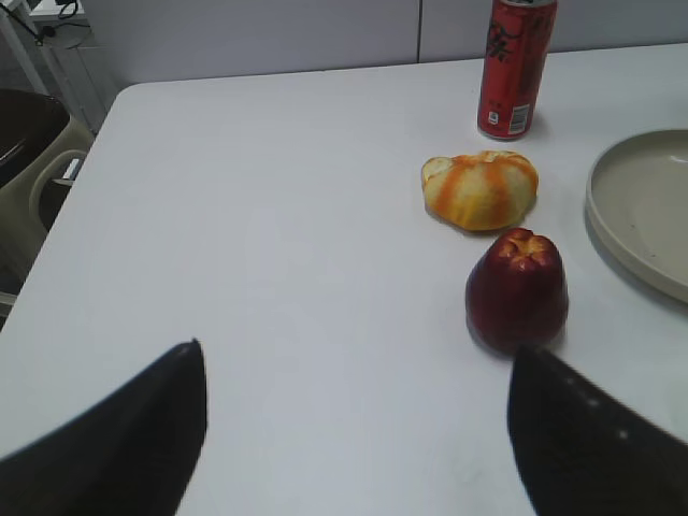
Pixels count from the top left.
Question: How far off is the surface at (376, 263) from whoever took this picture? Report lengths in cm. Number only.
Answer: 42.8

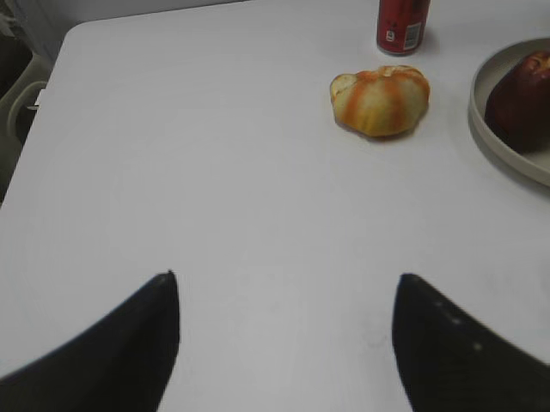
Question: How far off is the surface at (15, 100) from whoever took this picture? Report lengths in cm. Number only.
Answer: 80.3

